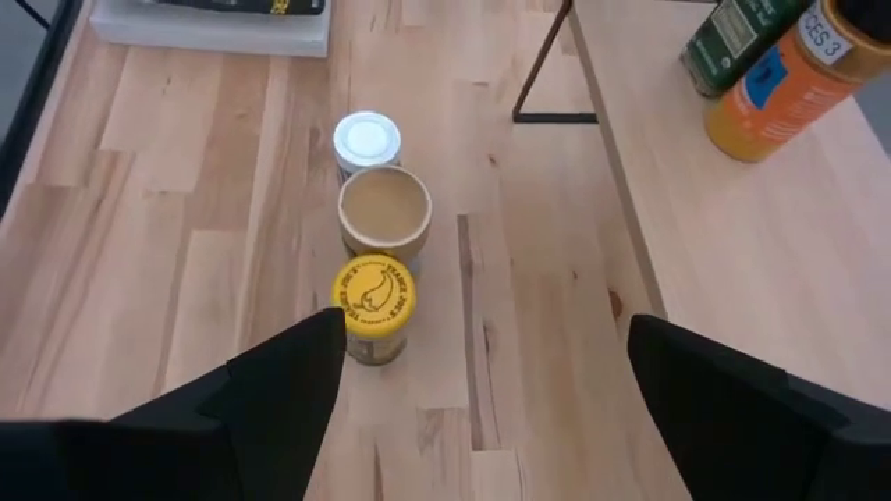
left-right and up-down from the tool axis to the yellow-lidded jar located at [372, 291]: 5.4 cm to the left, then 5.3 cm down
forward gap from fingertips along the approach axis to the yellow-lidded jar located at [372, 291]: 13.7 cm
